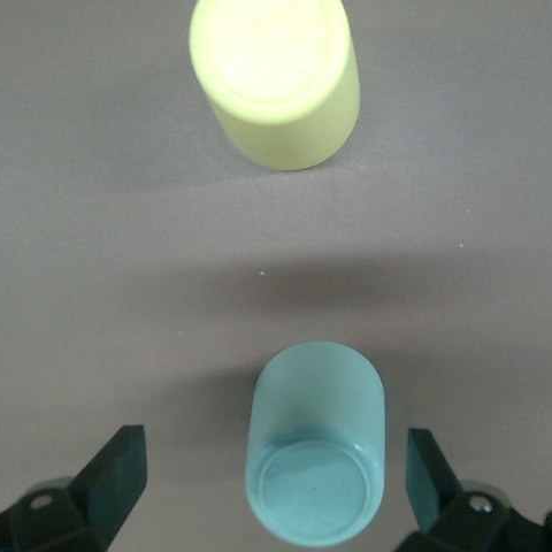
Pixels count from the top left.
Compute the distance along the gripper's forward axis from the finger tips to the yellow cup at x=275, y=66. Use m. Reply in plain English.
Along the tool axis, the yellow cup at x=275, y=66 sits beyond the tool tip by 0.006m.
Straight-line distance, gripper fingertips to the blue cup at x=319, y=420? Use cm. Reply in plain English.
Measured from the fingertips, the blue cup at x=319, y=420 is 1.7cm away.
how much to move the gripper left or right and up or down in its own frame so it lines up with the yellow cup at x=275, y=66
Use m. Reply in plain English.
The in-plane displacement from the gripper axis to the yellow cup at x=275, y=66 amounts to 0.001m to the left and 0.134m up.
